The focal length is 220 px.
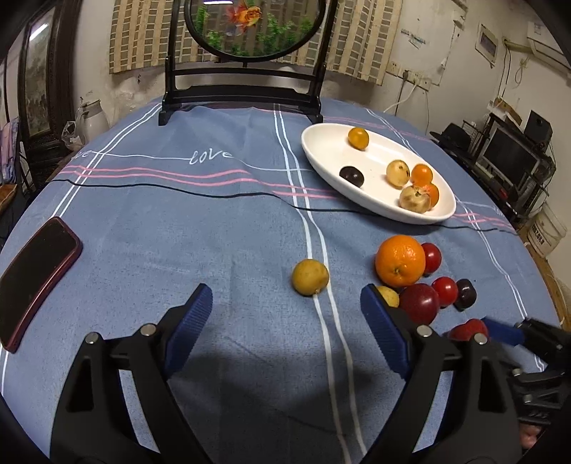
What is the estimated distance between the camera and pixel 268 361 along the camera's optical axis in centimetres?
11.8

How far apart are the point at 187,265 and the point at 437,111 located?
62.64 inches

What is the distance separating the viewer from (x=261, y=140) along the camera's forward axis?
12.88 inches

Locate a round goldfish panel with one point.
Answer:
(254, 30)

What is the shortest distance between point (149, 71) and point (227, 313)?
1282 millimetres

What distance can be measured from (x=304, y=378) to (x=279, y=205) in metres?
0.16

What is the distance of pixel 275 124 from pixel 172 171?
243 mm

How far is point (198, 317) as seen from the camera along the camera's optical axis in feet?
0.30

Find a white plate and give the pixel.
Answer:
[321,157]

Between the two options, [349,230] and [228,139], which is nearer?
[349,230]

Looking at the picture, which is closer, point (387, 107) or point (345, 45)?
point (345, 45)

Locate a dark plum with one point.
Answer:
[352,176]

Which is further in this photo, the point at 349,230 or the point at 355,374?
the point at 349,230

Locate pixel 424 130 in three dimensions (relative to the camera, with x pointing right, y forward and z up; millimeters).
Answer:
(915, 1132, 629)

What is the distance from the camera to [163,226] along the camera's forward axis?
181 millimetres

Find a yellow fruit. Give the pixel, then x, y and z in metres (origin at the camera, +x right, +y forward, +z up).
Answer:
(309,276), at (0.017, 0.151, -0.035)

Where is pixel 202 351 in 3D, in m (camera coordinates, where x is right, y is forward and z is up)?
(-0.052, 0.115, -0.079)

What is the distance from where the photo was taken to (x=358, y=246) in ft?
0.68

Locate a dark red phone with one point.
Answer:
(34,271)

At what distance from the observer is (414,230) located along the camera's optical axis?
23.2 centimetres

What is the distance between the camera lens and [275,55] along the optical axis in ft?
1.21

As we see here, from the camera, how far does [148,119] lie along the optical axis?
0.36 metres
